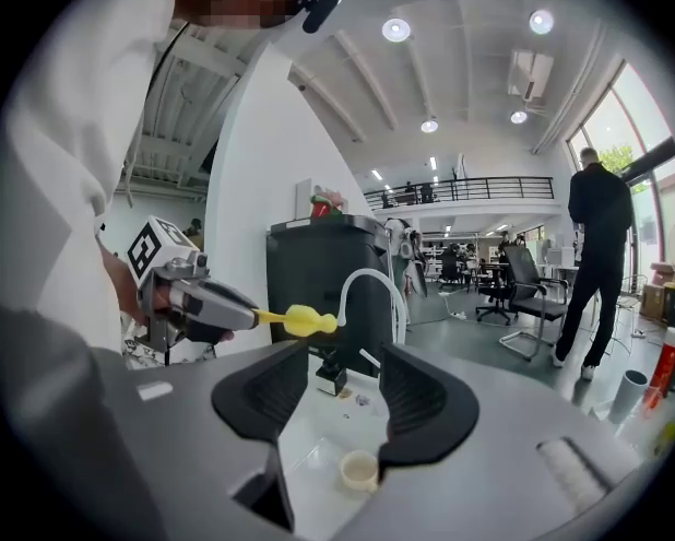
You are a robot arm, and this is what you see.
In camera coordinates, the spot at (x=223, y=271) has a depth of 597 mm.
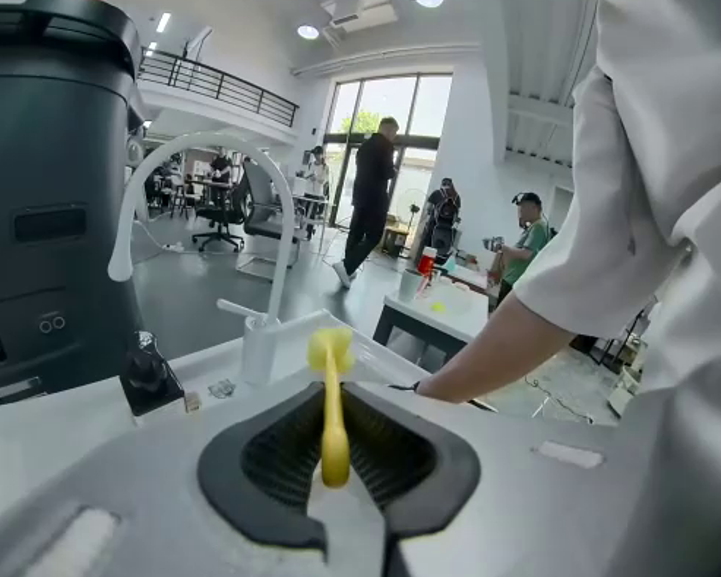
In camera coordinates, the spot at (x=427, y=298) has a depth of 995 mm.
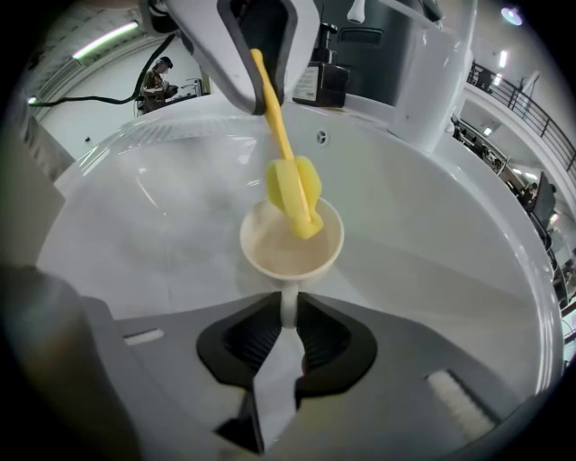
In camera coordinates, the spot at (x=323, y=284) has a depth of 161 mm.
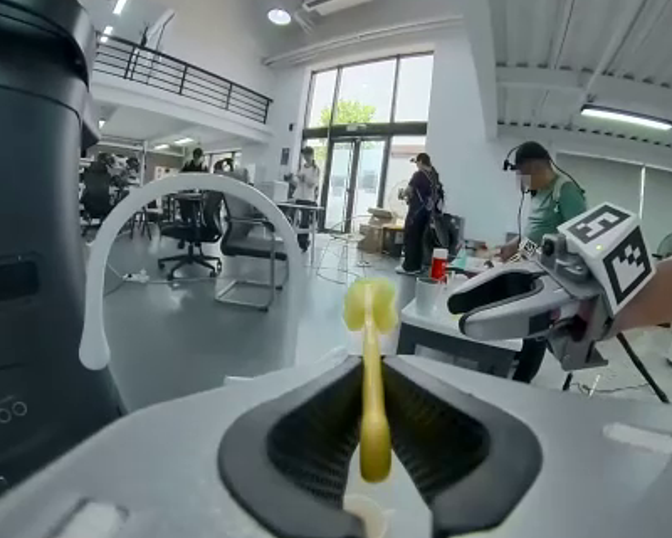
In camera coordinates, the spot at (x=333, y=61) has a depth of 4674 mm.
